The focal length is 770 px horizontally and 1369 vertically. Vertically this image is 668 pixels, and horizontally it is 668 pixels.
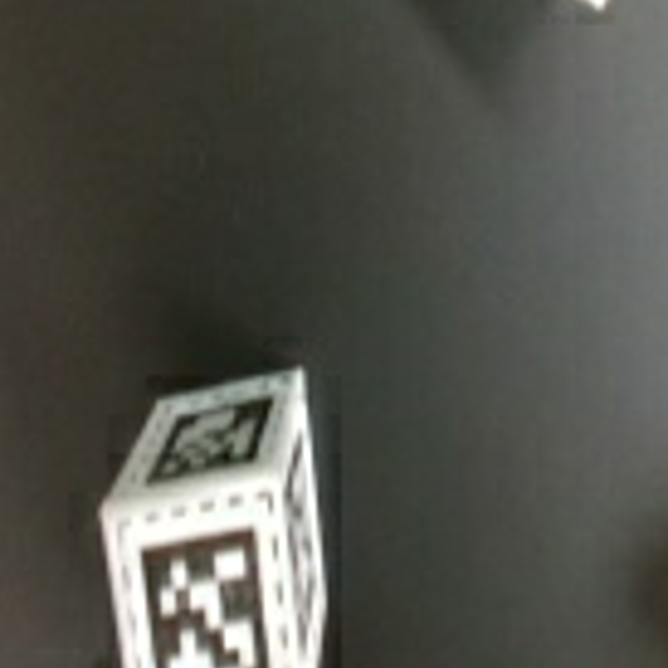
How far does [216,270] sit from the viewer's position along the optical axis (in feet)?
0.51

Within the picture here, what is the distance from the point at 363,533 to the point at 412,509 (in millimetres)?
11

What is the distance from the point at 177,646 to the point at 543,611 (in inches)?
2.99

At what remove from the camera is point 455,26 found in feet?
0.47

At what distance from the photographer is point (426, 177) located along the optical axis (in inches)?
5.86

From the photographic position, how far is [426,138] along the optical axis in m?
0.15

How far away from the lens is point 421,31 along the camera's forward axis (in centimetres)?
14.5

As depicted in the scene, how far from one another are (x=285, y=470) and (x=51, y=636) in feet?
0.22

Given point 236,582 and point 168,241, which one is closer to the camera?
point 236,582

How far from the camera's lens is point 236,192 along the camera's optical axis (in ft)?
0.50

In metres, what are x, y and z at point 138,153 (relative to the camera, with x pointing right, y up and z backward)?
(-0.038, 0.020, -0.154)

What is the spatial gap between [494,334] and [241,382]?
0.170 ft

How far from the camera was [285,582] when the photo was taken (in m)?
0.13

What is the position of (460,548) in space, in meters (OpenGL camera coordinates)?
(0.027, -0.025, -0.161)

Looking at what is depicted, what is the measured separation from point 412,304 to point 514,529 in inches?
1.37

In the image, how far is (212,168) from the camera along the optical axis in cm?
15.3

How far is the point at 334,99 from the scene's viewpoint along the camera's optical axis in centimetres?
14.8

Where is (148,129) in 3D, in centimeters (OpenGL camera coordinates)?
(-3.6, 2.2, -15.3)

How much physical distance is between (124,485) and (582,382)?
0.290 ft
